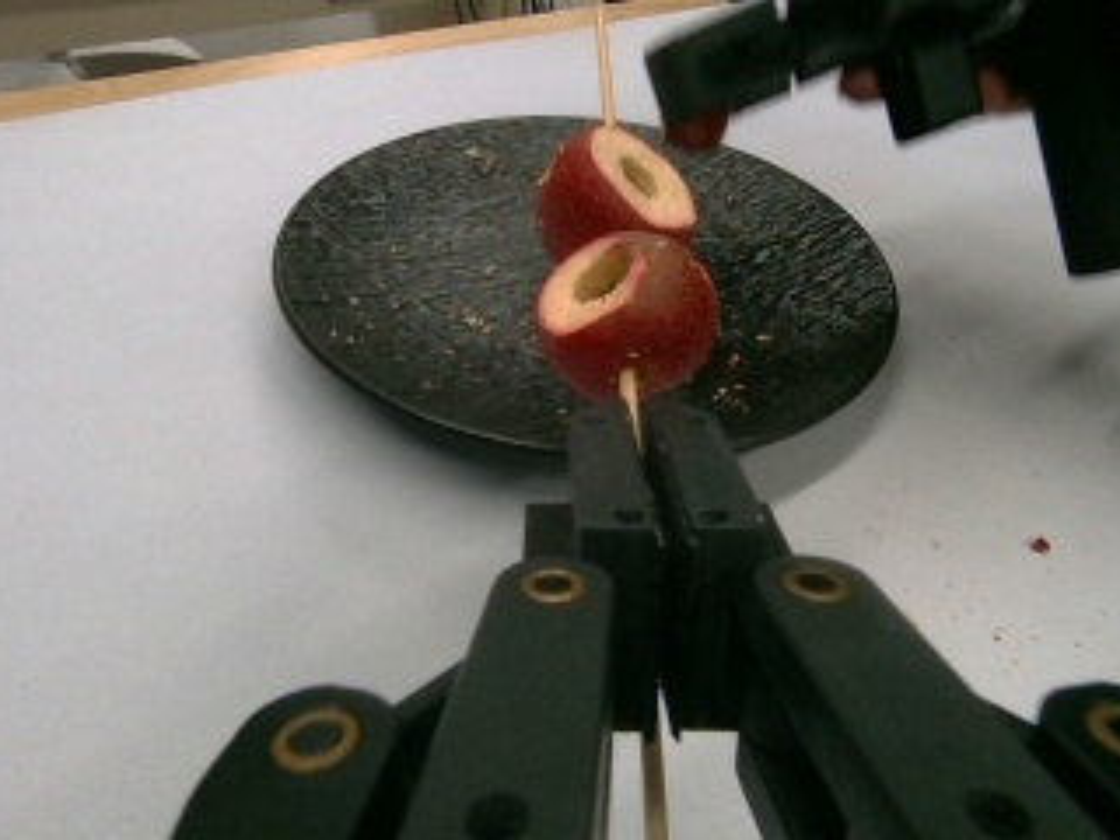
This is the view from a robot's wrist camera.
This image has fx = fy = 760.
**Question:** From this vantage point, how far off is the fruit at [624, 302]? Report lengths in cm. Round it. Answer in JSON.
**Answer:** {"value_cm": 15}

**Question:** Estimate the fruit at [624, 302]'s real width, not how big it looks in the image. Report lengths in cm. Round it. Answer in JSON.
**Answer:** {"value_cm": 4}

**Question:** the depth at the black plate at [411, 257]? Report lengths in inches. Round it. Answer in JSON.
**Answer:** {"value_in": 11}

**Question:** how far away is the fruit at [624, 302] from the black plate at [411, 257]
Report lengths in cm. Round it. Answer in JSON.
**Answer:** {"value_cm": 14}

